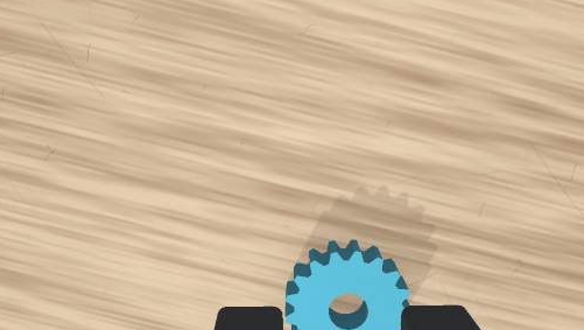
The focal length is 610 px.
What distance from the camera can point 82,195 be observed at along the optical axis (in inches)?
8.07

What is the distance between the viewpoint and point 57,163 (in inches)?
7.99

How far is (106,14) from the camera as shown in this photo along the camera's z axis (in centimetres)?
19.4

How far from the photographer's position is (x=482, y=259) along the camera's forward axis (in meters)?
0.21

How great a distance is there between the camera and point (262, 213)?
206 mm

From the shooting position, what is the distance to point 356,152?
0.663 feet

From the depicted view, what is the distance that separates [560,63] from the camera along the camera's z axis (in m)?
0.20

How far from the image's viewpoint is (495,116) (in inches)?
7.87
